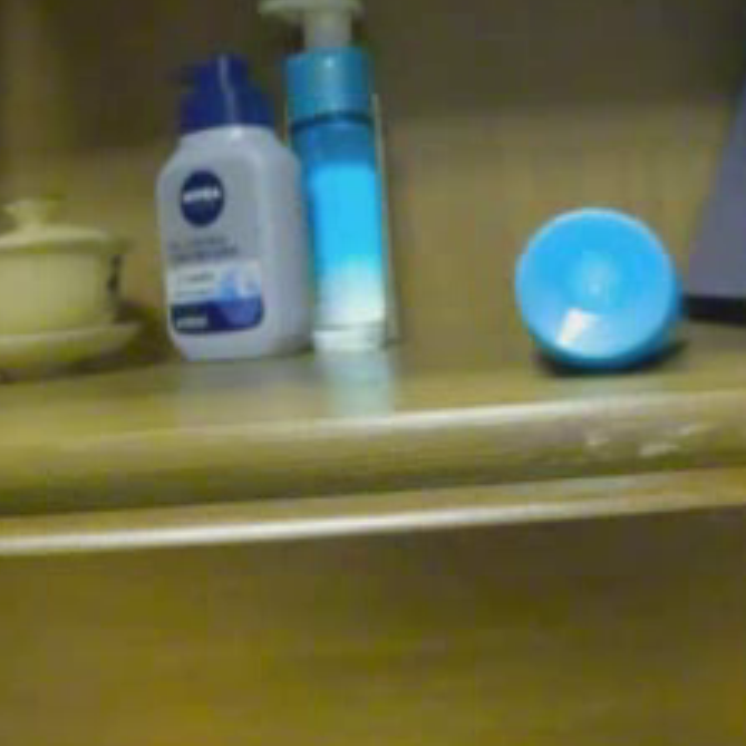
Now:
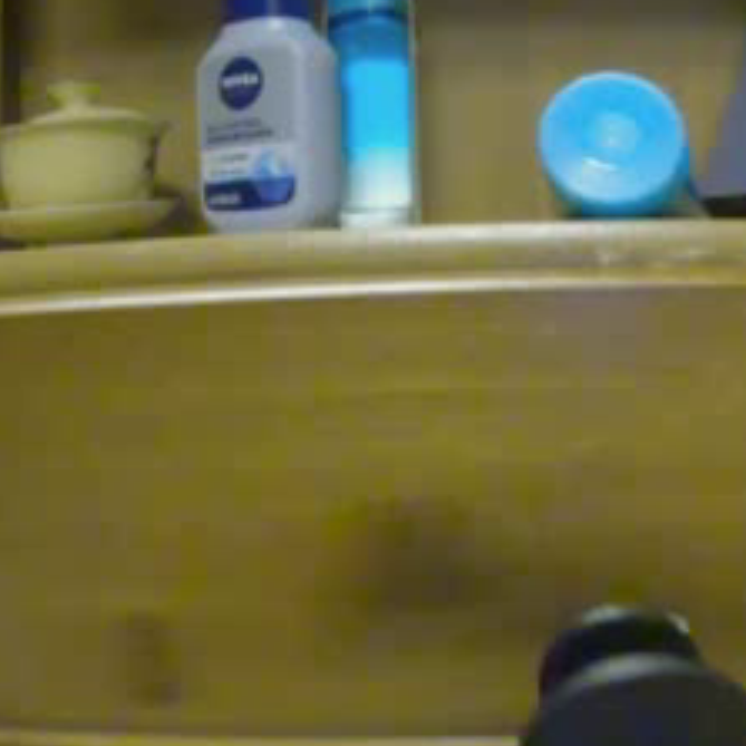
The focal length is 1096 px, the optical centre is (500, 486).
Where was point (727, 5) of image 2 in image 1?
[702, 87]
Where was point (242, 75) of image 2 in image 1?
[203, 189]
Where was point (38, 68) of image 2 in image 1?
out of view
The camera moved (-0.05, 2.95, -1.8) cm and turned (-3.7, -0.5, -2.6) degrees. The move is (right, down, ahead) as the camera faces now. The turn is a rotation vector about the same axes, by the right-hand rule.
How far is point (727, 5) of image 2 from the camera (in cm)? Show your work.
Same point in image 1: (702, 87)
Lens distortion: too large to triangulate
Depth ≈ 49.3 cm
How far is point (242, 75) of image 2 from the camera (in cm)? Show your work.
Same point in image 1: (203, 189)
Lens distortion: too large to triangulate
Depth ≈ 41.1 cm
